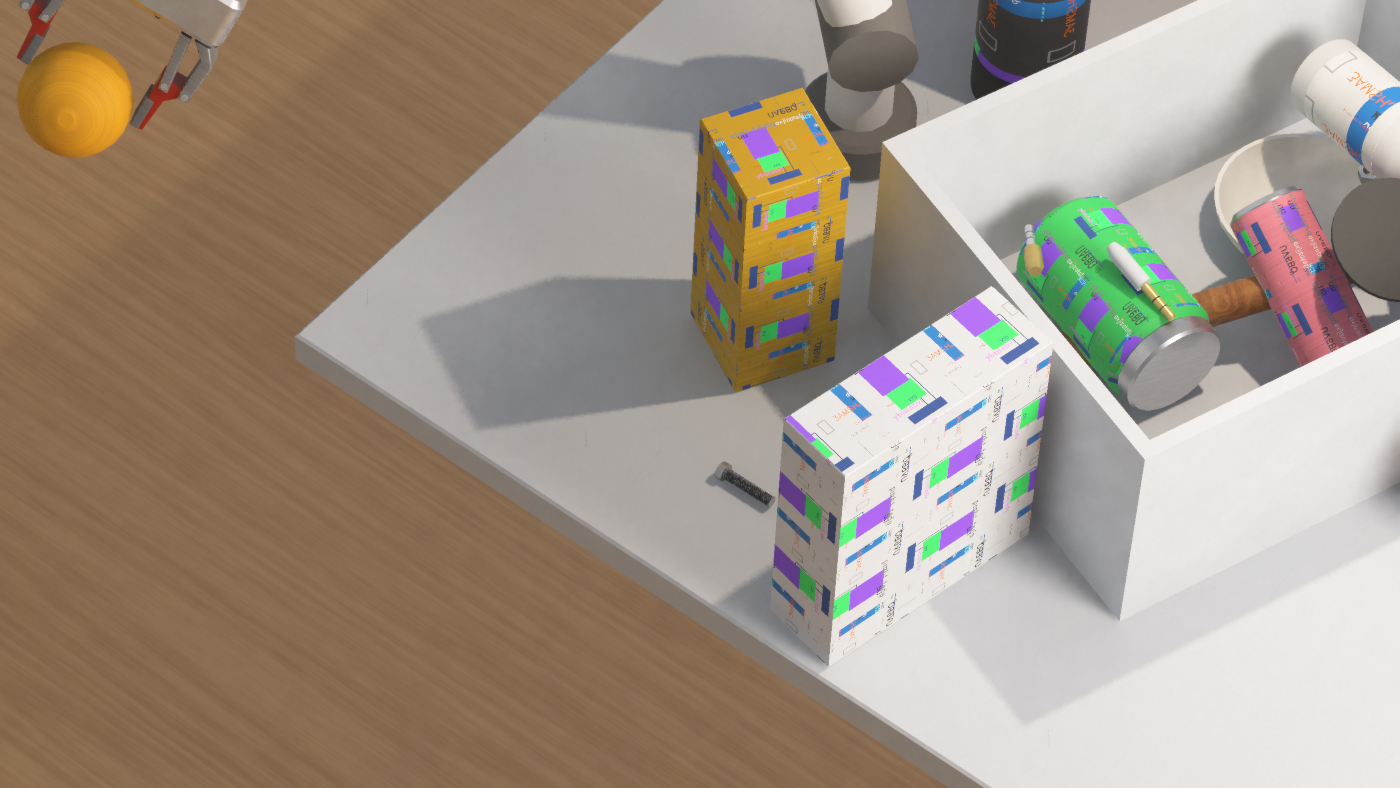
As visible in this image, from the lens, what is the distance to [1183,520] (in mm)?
3475

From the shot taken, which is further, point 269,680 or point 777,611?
point 269,680

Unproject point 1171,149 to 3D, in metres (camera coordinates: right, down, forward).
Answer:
(0.320, -0.166, 3.725)

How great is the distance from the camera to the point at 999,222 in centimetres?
367.1

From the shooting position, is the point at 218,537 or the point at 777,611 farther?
the point at 218,537

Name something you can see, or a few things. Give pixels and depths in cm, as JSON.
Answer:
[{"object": "box", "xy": [768, 239], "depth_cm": 351.7}, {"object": "jar", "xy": [1116, 309], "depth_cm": 358.6}]

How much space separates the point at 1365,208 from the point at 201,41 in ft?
2.51

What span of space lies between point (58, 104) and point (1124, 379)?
2.362 feet

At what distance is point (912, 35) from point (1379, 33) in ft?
1.08

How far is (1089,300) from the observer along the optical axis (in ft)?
11.81

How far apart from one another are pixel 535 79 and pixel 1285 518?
1.56 m

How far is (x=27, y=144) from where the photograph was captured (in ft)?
16.09

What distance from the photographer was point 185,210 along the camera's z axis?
4.86m

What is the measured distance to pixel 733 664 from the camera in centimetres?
457.6

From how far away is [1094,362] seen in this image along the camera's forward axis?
3.61 metres

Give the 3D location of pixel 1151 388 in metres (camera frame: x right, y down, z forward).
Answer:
(0.296, -0.004, 3.597)

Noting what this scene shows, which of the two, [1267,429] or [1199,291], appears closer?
[1267,429]

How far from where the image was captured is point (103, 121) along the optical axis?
359.4cm
